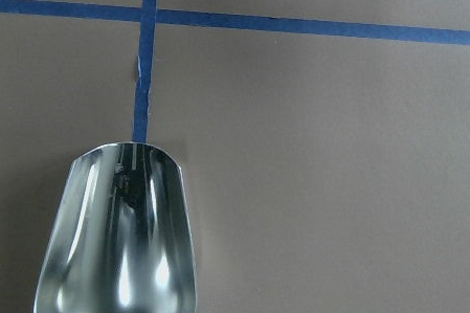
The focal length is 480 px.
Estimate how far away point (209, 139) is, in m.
0.340
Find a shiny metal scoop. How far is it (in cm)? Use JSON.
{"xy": [116, 293], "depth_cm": 30.6}
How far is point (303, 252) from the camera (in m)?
0.339
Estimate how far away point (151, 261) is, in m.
0.312
